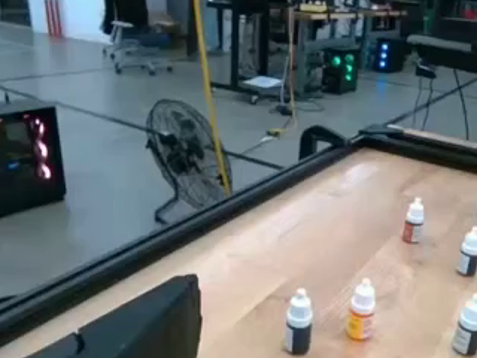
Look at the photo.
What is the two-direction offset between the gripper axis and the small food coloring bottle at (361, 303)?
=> right by 1.1 inches, down by 5.5 inches
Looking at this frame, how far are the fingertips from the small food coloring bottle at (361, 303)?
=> 10.2 inches
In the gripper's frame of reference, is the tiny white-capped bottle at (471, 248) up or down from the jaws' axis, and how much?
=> down by 5.7 inches
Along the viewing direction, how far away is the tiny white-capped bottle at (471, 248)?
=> 18.1 inches
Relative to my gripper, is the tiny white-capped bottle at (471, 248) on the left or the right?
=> right
